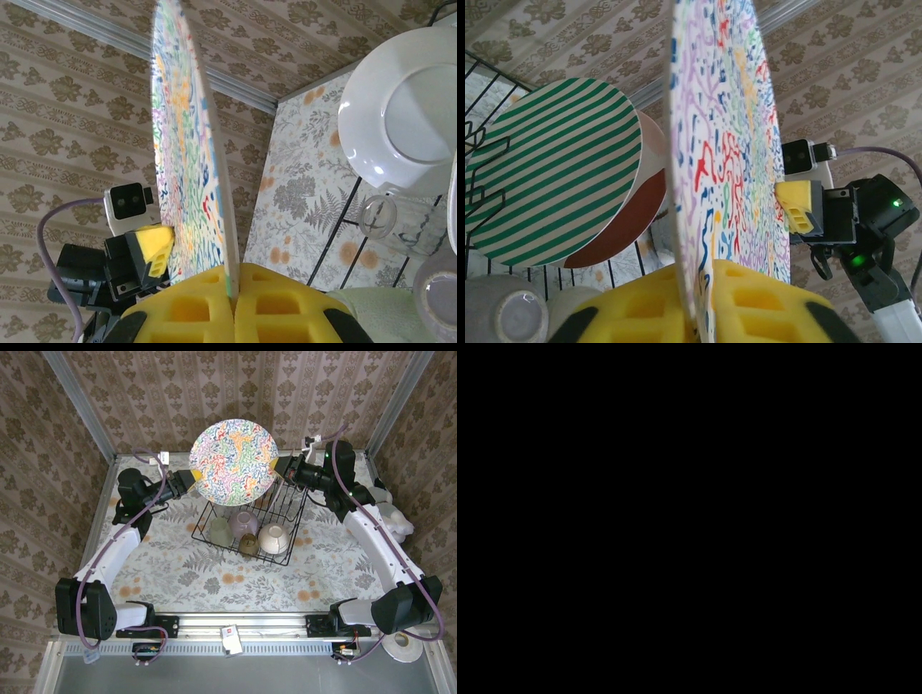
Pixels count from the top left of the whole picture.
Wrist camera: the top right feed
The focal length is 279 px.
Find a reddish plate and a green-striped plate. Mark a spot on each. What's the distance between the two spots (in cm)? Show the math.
Reddish plate: pixel (619, 229), depth ~ 35.5 cm
Green-striped plate: pixel (553, 167), depth ~ 33.5 cm
Offset across the image ~ 10.8 cm
Depth offset = 35.5 - 33.5 = 2.0 cm
Straight-line distance = sqrt(offset across the image**2 + depth offset**2) = sqrt(10.8**2 + 2.0**2) = 11.0 cm
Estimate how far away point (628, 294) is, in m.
0.071
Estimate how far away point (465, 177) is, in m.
0.358
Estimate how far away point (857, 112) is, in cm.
73.7
